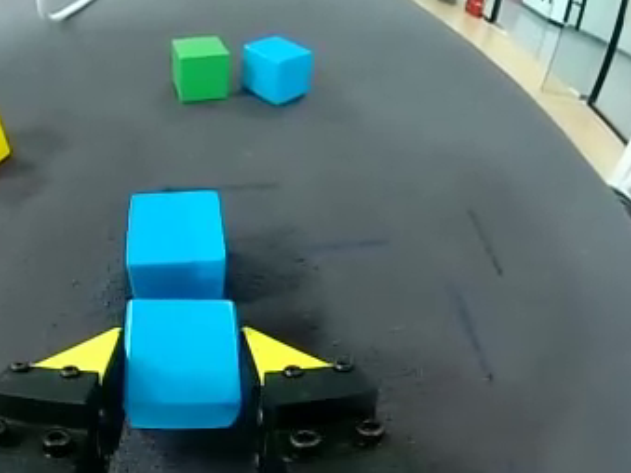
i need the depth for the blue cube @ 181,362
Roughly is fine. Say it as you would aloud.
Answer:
nine centimetres
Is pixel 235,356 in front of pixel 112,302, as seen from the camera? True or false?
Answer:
true
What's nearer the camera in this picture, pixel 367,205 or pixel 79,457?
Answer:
pixel 79,457
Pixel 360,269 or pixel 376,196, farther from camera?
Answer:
pixel 376,196
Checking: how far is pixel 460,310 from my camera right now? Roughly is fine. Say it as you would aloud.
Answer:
sixteen centimetres
